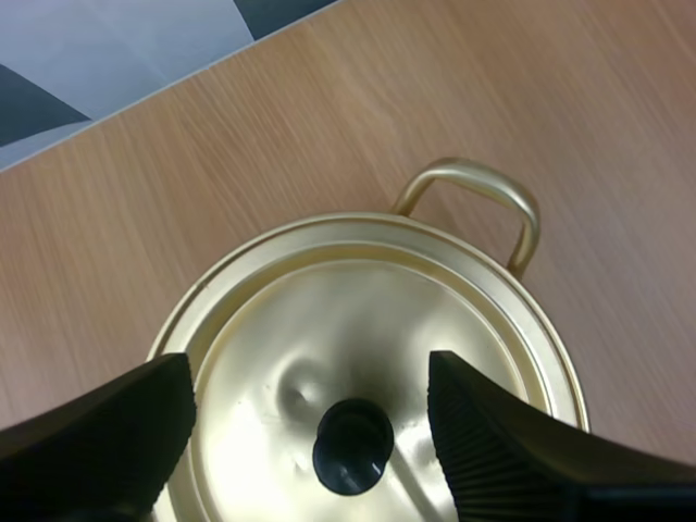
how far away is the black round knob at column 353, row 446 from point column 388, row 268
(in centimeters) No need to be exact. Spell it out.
seven centimetres
